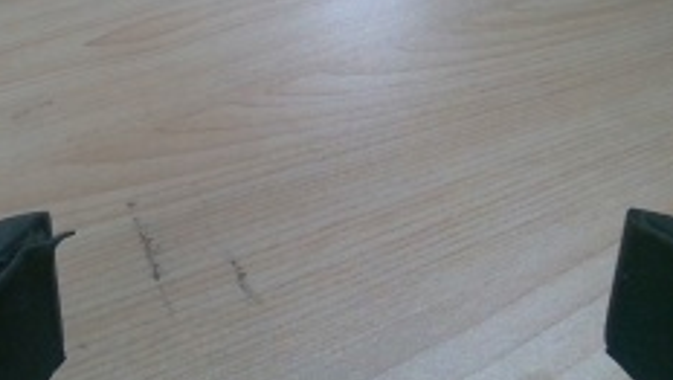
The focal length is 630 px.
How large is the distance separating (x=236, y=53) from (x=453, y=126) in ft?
0.270

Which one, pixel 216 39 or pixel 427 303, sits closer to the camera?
pixel 427 303

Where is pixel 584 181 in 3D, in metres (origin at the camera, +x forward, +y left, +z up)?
(0.204, -0.076, 0.002)

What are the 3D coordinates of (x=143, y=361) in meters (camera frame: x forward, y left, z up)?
(0.154, 0.049, -0.043)

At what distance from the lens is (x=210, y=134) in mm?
205

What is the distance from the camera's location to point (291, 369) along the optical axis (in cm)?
15.6

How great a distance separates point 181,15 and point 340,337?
14.7 cm

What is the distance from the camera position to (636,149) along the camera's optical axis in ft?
0.702

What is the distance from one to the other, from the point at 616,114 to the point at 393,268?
102mm

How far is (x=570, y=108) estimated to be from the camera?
224 mm

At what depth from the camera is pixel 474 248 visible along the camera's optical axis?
18.4 cm

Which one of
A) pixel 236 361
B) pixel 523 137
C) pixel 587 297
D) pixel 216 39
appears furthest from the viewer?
pixel 216 39

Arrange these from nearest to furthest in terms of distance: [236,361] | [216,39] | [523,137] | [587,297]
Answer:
[236,361] → [587,297] → [523,137] → [216,39]

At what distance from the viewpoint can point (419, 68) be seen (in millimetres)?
232

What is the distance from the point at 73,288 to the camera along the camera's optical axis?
165 mm

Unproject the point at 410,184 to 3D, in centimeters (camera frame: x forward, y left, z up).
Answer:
(19.7, -2.2, 0.2)

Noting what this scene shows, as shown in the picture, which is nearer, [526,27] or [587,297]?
[587,297]

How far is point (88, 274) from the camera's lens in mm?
168

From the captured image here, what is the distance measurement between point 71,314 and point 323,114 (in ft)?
0.339

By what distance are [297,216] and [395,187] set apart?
32mm

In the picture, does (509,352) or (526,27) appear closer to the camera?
(509,352)

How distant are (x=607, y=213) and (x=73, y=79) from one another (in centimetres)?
18.1

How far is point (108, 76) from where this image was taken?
0.218 m
